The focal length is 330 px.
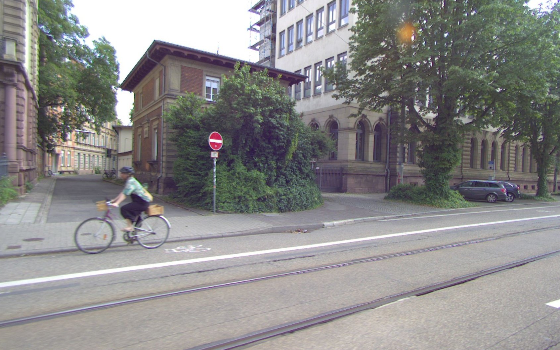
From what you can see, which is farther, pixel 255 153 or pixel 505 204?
pixel 505 204

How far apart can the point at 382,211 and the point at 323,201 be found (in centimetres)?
305

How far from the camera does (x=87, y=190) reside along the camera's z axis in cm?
1772

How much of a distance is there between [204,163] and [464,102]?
14.1 meters

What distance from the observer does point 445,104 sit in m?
18.6

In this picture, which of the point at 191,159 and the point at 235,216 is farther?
the point at 191,159

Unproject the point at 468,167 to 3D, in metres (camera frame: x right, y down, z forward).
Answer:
(18.91, -0.74, 33.09)

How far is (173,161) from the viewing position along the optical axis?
15349 millimetres

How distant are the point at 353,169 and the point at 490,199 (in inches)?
374

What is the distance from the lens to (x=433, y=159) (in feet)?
60.7

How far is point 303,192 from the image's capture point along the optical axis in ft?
45.5

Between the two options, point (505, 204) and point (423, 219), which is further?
point (505, 204)

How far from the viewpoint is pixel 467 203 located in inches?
763

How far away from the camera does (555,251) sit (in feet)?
23.0

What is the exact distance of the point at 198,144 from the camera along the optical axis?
1337 cm

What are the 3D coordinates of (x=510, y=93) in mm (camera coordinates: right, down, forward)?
(12174, -4146, 17543)

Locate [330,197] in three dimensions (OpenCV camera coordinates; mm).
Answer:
(2813, 1241, 18346)

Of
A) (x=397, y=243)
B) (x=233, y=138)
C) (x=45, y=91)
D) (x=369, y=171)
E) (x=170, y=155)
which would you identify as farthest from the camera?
(x=45, y=91)

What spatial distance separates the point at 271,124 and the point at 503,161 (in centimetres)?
3531

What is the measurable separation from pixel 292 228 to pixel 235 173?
3.63 metres

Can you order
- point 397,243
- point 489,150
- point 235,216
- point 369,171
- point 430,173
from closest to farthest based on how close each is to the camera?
point 397,243 < point 235,216 < point 430,173 < point 369,171 < point 489,150

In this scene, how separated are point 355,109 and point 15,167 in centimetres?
2055

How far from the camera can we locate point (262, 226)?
942 centimetres
